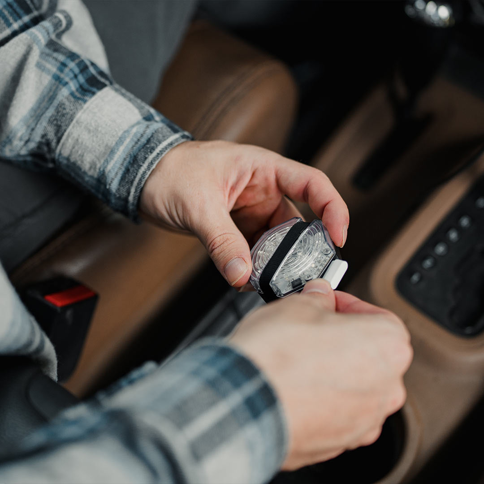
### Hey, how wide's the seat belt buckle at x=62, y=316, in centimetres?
About 4.6 centimetres.

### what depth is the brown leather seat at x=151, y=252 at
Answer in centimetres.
I'd estimate 62.0 centimetres.

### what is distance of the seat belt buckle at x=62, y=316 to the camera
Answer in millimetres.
Roughly 551 millimetres from the viewpoint.

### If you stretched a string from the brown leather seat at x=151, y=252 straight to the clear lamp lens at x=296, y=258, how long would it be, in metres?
0.209 metres or so.

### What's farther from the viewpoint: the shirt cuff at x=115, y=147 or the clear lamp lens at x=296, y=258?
The farther one is the shirt cuff.

